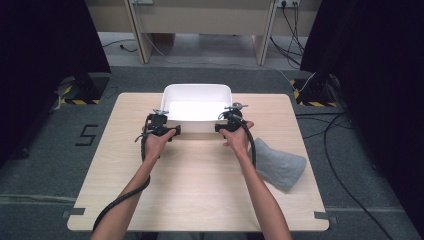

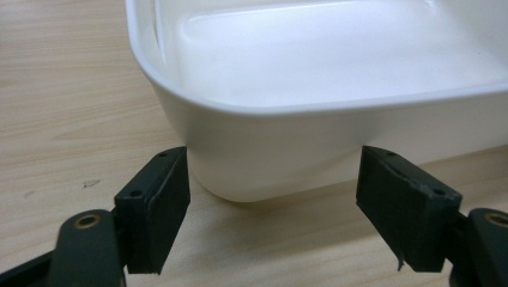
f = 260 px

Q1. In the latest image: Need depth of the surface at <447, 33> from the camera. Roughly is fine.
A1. ~24cm.

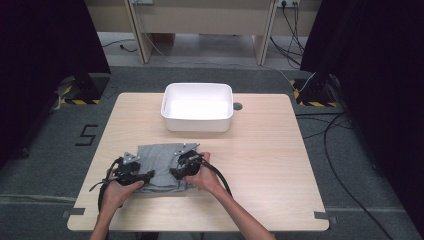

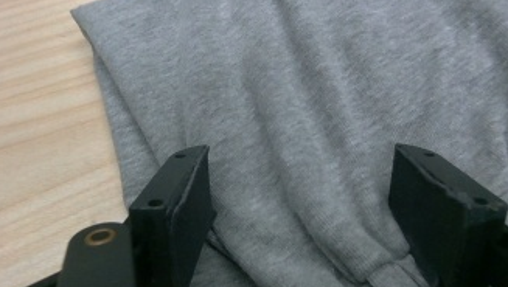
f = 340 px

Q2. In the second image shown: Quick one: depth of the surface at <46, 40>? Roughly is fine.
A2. ~21cm.

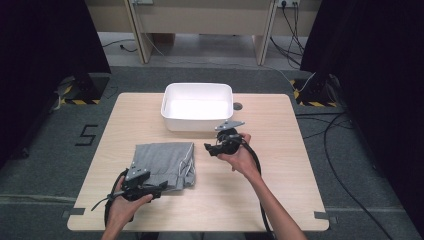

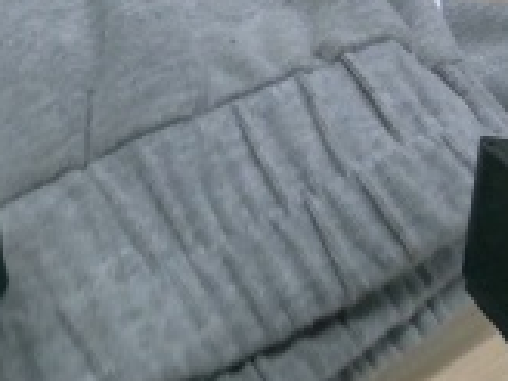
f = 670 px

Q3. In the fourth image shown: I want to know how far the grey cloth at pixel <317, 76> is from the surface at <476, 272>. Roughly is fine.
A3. ~7cm.

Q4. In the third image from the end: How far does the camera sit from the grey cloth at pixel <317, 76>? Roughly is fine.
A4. ~11cm.

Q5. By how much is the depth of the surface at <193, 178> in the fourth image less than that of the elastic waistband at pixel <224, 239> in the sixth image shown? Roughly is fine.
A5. 3cm.

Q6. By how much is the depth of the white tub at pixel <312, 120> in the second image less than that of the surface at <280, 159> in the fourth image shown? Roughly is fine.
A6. 2cm.

